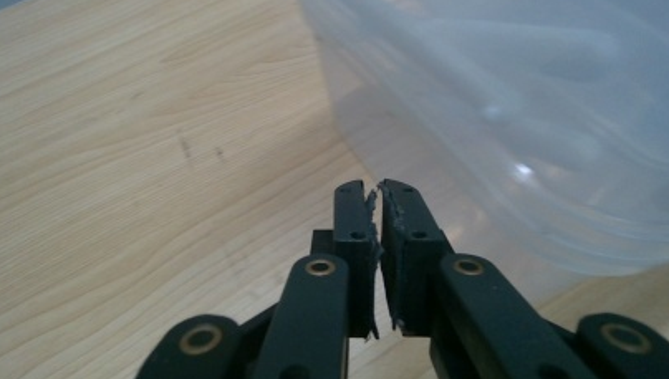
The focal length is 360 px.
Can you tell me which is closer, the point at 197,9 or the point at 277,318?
the point at 277,318

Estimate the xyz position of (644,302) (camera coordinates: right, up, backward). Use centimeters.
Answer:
(15.4, -5.6, -17.6)

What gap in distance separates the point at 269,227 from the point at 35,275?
5.91 inches

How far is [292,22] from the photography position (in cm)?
31.0

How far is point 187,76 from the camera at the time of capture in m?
0.293

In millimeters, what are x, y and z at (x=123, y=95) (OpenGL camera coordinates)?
(-171, 77, -291)

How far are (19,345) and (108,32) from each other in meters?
0.269

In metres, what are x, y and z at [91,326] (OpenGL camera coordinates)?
(-0.139, -0.079, -0.205)

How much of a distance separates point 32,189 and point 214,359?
0.286 m

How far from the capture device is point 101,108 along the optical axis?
28.7 centimetres

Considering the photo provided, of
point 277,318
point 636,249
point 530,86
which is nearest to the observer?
point 277,318

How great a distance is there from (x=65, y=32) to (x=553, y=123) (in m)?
0.424

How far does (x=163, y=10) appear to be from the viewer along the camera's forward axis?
0.338m

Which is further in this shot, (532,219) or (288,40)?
(288,40)

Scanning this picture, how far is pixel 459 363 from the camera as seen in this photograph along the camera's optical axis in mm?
67

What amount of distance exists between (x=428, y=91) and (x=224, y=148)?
0.500 ft

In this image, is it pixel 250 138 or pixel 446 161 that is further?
pixel 250 138

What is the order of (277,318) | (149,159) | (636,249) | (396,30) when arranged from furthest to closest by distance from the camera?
(396,30) > (149,159) > (636,249) > (277,318)

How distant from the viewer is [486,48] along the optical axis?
249 mm

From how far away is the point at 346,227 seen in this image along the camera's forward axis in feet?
0.280

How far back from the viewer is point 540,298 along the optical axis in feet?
0.602

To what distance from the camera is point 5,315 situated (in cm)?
21.4

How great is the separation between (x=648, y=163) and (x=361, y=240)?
0.717ft
